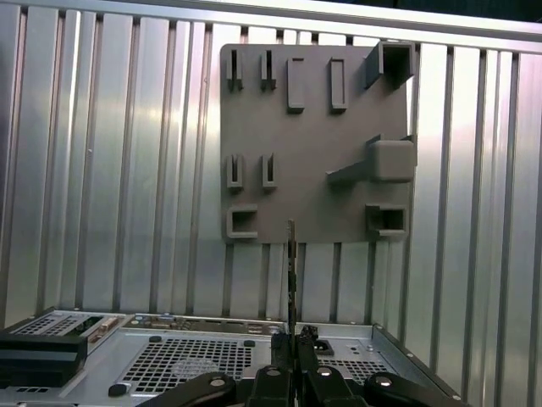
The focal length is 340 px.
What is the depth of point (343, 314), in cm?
37.1
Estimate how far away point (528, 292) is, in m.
0.382
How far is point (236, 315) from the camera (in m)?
0.365
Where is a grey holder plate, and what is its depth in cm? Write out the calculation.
Pixel: (300, 114)
Edges: (316, 46), (318, 241)
Apparent span = sqrt((318 - 316)**2 + (241 - 46)**2) = 195 px
Physical span ~ 21.3 cm
Distance = focal length * physical span / apparent span = 340 * 21.3 / 195 = 37.1 cm
